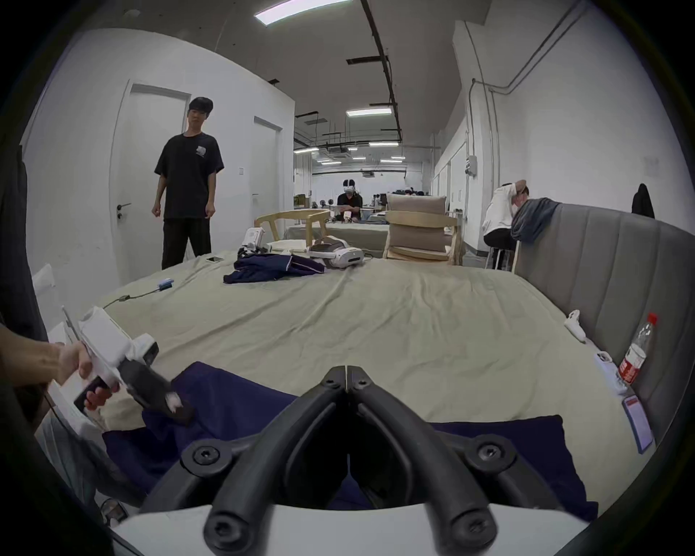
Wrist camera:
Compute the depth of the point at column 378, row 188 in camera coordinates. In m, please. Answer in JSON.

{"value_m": 7.32}

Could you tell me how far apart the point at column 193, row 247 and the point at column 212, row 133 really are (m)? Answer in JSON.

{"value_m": 1.68}

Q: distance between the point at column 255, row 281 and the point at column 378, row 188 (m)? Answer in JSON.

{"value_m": 7.61}

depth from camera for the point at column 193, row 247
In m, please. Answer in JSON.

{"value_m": 1.25}

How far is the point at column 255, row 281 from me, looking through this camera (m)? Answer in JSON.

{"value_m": 0.72}

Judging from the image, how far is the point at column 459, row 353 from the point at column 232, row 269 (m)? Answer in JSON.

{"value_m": 0.98}

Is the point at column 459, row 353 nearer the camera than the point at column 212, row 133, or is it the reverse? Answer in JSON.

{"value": "point at column 459, row 353"}

